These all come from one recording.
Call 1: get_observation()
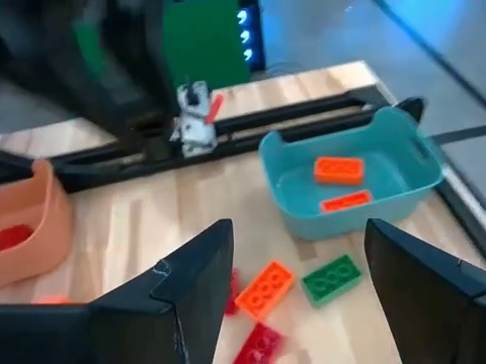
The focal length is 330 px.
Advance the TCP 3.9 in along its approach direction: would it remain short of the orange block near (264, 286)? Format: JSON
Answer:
{"result": true}
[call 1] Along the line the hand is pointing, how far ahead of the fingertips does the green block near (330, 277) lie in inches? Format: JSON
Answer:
{"result_in": 8.3}
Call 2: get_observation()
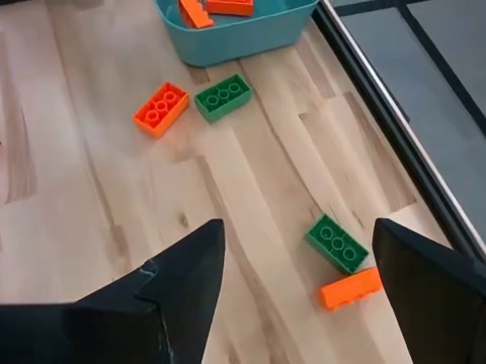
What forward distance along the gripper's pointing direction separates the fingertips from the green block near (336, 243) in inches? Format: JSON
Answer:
{"result_in": 8.4}
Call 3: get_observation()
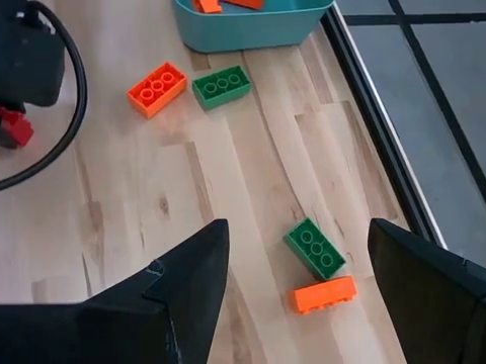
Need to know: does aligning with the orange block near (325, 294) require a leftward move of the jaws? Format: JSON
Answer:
{"result": false}
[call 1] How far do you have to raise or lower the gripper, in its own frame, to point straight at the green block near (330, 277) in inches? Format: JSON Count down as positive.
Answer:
{"down_in": 7.0}
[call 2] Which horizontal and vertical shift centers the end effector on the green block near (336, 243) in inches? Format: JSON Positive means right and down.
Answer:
{"right_in": 2.1, "down_in": 5.3}
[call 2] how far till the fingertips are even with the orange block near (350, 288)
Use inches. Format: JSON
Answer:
{"result_in": 6.7}
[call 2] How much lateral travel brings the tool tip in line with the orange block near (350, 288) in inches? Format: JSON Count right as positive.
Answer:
{"right_in": 2.5}
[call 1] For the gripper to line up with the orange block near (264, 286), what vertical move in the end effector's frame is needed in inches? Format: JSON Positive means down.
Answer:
{"down_in": 7.3}
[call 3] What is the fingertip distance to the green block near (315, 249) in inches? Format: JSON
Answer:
{"result_in": 10.0}
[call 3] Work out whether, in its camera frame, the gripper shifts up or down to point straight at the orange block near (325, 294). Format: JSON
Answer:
{"result": "down"}
